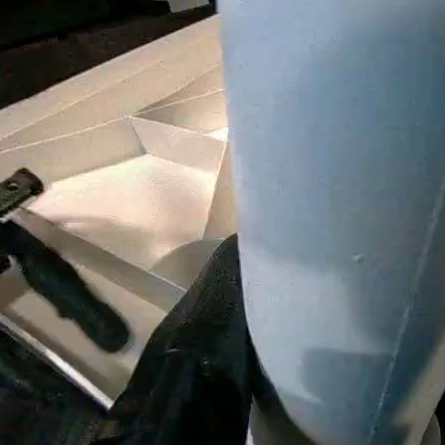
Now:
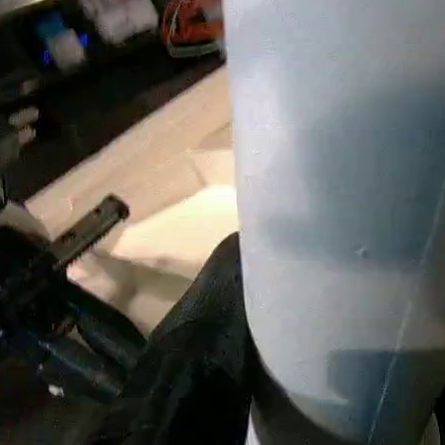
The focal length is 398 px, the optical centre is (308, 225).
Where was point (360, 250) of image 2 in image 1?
moved
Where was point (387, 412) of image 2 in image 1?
on the gripper
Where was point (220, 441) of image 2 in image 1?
on the gripper
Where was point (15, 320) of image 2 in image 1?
out of view
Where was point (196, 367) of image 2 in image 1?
on the gripper
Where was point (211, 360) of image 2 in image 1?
on the gripper
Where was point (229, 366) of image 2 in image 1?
on the gripper
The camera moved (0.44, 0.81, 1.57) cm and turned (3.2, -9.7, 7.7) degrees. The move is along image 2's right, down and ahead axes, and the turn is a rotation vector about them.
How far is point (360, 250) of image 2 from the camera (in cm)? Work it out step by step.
In image 1: it moved, so can't triangulate
Estimated depth ≈ 4.9 cm
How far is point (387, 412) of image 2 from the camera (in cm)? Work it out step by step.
In image 1: it moves with the camera, so can't triangulate
Estimated depth ≈ 6.6 cm
